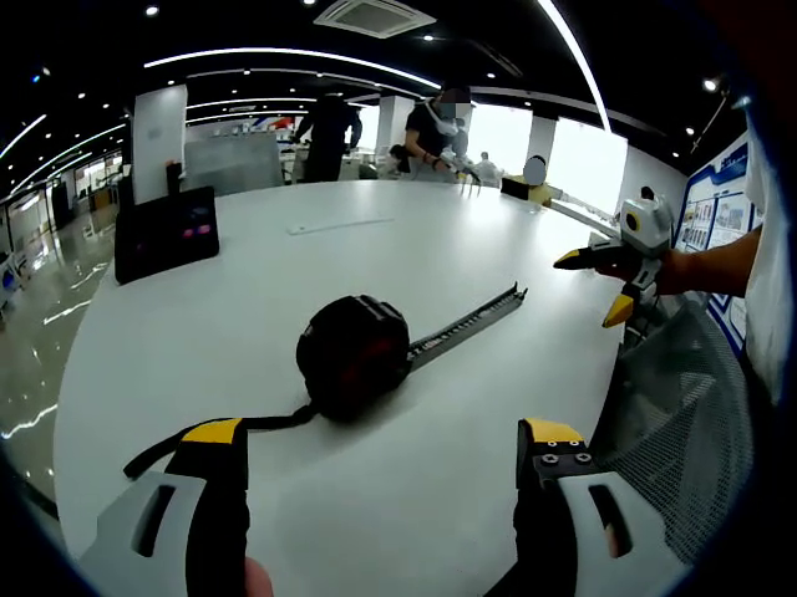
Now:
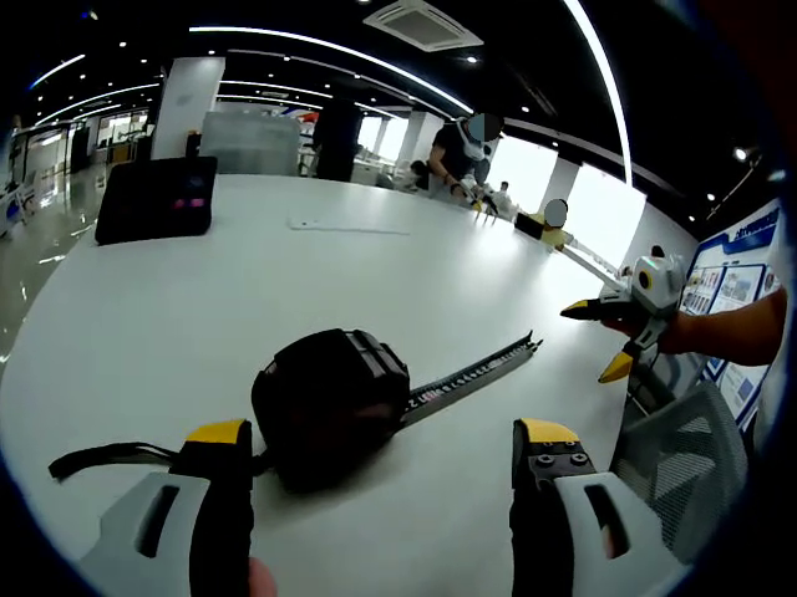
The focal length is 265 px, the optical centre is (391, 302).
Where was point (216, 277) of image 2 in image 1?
[238, 288]
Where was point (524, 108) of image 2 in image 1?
[490, 75]
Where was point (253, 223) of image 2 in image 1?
[256, 236]
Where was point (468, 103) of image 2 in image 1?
[435, 80]
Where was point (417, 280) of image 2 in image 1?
[411, 257]
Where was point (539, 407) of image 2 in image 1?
[532, 345]
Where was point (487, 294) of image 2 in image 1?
[476, 258]
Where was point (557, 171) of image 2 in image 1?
[534, 129]
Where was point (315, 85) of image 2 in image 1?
[280, 91]
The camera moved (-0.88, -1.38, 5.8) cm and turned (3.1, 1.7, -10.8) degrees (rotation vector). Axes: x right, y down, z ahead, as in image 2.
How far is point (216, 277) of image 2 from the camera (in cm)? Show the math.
Same point in image 1: (238, 288)
Lens distortion: too large to triangulate
Depth by eye ≈ 27.2 cm
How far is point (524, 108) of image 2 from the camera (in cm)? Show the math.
Same point in image 1: (490, 75)
Lens distortion: too large to triangulate
Depth by eye ≈ 342.6 cm
